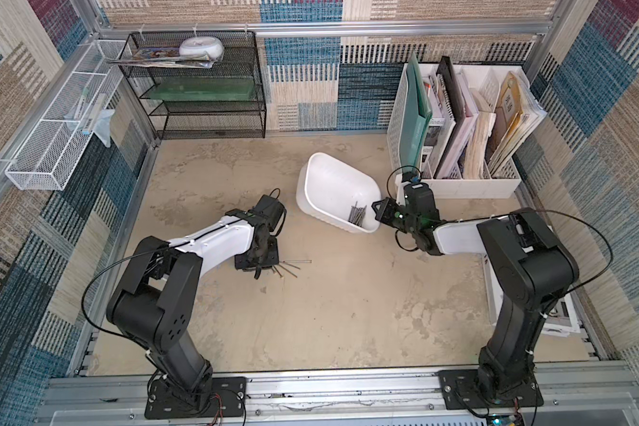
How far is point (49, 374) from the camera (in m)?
0.774
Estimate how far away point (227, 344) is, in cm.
82.0
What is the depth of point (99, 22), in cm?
92.0
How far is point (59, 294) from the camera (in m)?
0.806
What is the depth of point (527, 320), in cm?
55.7
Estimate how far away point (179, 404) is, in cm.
68.6
